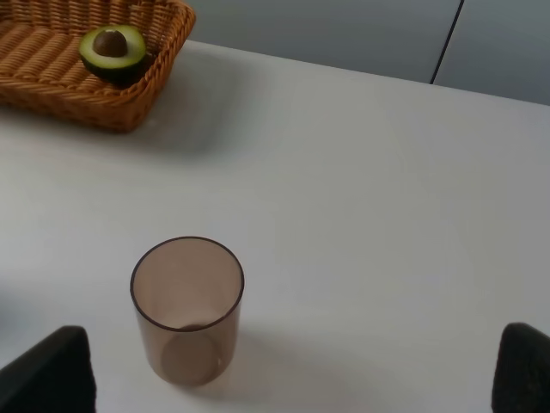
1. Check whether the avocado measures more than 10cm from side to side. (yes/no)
no
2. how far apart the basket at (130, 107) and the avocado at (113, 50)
9.2cm
